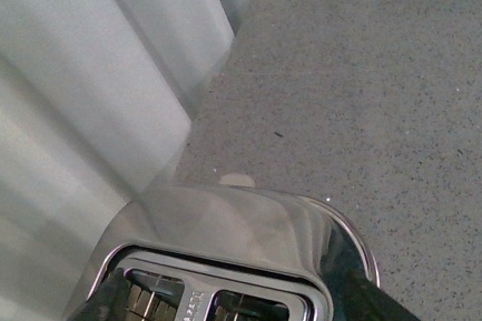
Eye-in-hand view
- the toaster left/right of gripper: right
- fingertips to the toaster along approach axis (inches): 3
